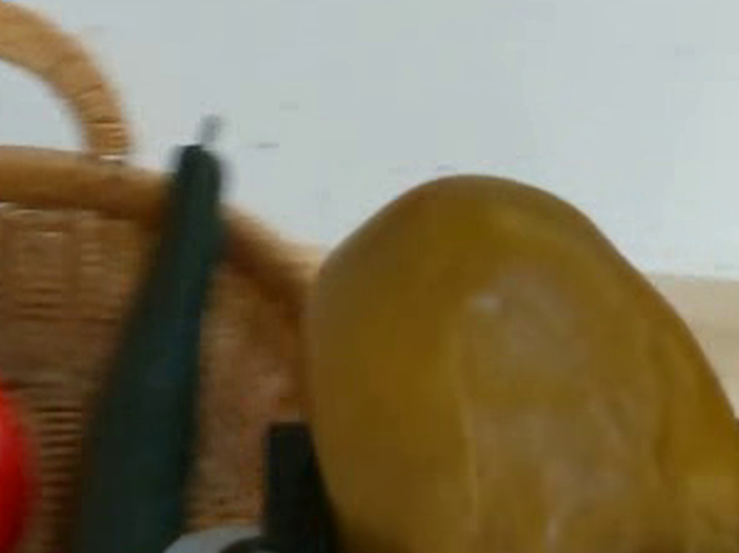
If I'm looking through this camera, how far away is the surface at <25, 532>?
457 mm
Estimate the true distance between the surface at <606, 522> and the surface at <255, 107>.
490 mm
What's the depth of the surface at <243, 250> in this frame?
473 mm
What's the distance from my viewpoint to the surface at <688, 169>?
621 mm
